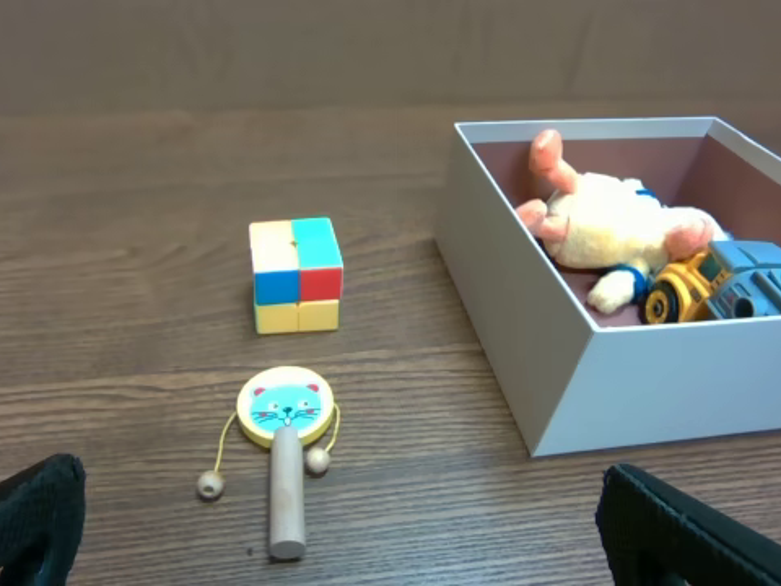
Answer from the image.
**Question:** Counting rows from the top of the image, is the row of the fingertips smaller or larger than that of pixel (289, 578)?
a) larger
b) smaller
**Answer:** b) smaller

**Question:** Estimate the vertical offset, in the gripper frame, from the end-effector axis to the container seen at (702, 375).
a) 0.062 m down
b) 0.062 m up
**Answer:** a) 0.062 m down

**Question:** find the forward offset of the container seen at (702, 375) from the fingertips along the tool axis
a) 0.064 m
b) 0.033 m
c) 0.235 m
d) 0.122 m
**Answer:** d) 0.122 m

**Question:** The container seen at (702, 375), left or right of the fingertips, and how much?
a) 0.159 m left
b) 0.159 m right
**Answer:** b) 0.159 m right

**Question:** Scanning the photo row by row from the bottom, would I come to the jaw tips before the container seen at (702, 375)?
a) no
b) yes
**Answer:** b) yes

